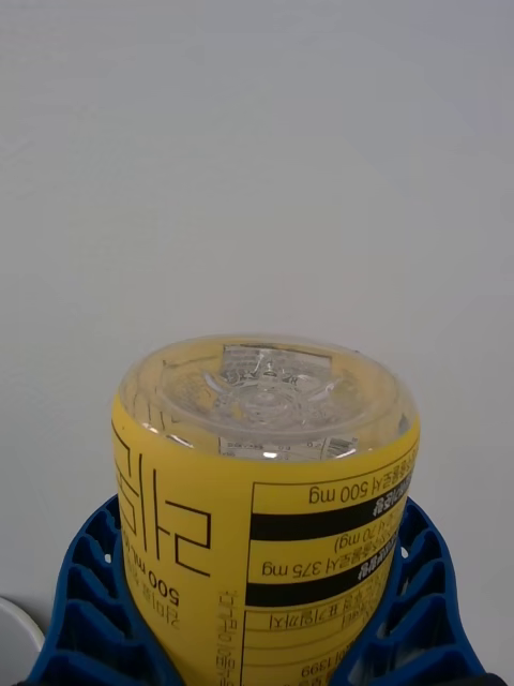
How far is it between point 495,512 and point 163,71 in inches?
11.19

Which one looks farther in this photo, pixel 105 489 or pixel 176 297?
pixel 105 489

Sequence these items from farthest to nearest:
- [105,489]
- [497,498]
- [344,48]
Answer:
[105,489] > [497,498] > [344,48]

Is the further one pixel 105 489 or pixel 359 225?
pixel 105 489

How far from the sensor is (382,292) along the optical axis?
0.207m

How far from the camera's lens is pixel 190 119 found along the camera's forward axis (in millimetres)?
201

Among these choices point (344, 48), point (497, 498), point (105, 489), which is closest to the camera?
point (344, 48)

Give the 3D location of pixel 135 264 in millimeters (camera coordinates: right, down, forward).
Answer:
(-61, -42, 218)

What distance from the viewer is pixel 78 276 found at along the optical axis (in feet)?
0.732

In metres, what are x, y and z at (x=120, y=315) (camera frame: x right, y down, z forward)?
(-0.070, -0.016, 0.223)

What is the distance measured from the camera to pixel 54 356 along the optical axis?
235 millimetres

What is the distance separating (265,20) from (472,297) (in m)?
0.161

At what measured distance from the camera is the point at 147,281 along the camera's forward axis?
8.61 inches

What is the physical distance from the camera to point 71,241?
0.220 meters

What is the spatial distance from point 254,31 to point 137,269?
0.124 metres

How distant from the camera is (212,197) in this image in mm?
208

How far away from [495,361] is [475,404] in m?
0.024

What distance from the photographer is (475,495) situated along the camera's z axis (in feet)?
0.739

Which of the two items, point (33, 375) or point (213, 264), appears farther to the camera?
point (33, 375)

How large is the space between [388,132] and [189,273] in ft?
0.380

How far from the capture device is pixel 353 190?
7.88 inches

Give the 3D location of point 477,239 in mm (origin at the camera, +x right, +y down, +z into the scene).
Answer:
(107, -51, 199)

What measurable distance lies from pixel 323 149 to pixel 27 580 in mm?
319
